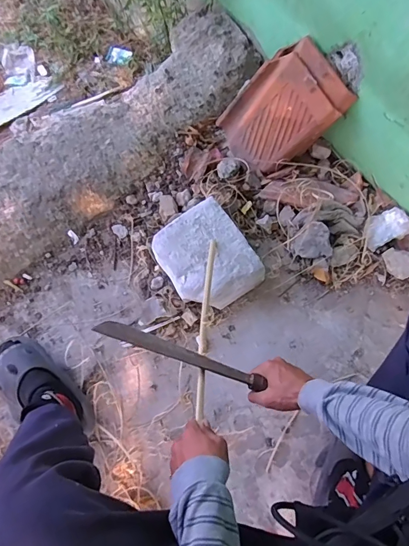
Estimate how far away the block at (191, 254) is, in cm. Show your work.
Edge pixels: (178, 216), (235, 300)
True span ≈ 24.4 cm
Span in pixels = √((235 − 178)² + (300 − 216)²) = 102 px
Focal length ≈ 390 px
Depth = focal length × true span ÷ span in pixels = 390 × 24.4 ÷ 102 = 93.3 cm
